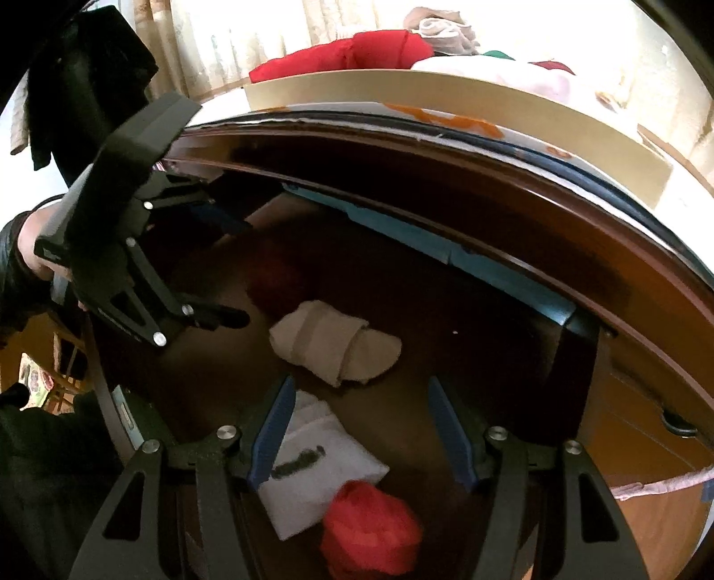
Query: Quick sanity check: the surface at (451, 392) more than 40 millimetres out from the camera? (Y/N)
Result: Y
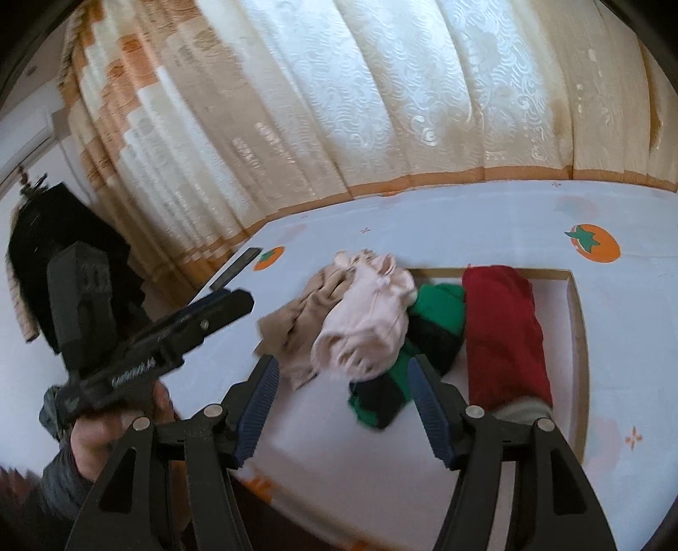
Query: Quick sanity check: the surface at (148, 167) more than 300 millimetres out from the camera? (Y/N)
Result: Y
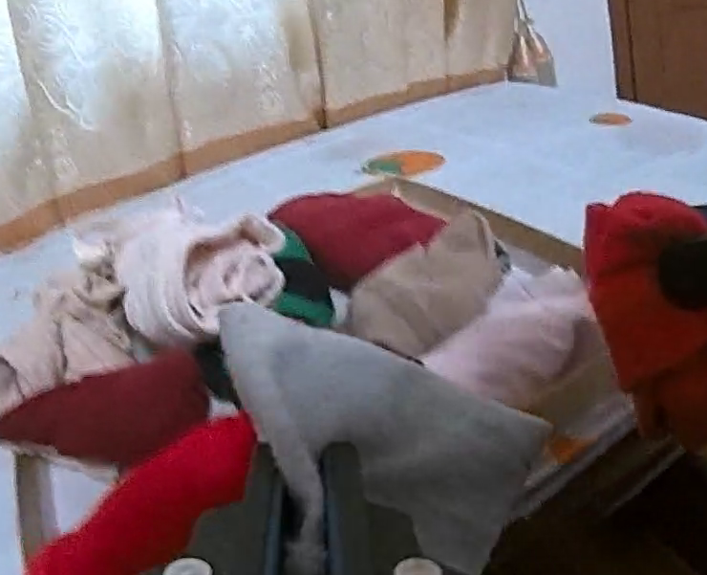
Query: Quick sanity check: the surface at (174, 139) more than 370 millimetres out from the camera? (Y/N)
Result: Y
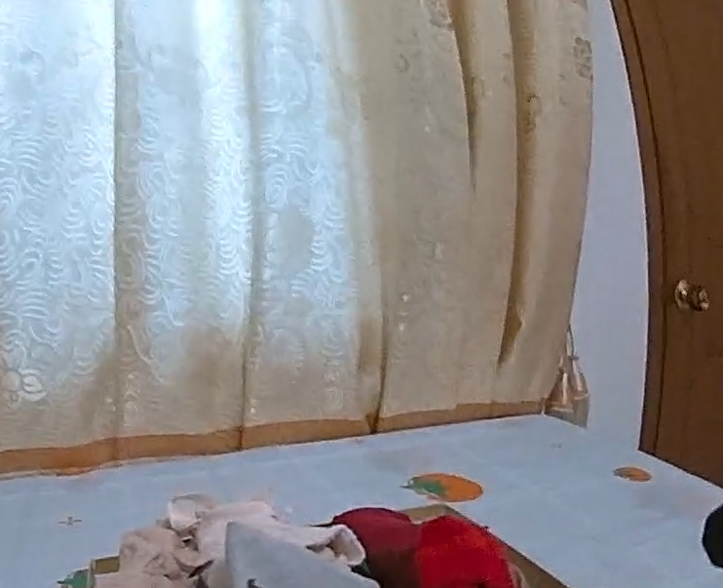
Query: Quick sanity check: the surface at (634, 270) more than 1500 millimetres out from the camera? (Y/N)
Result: N
